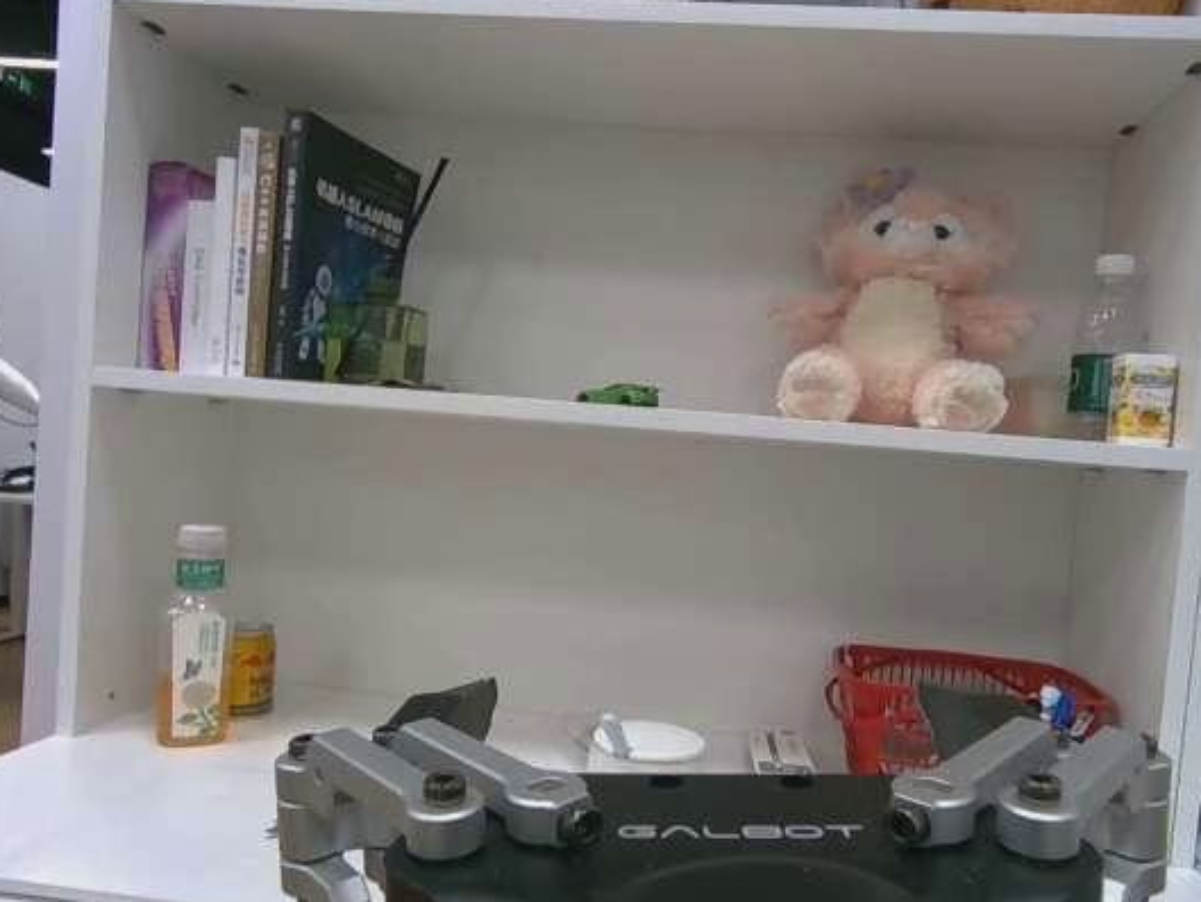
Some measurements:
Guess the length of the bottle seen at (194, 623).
20.2 cm
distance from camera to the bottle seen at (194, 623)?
81.1 cm
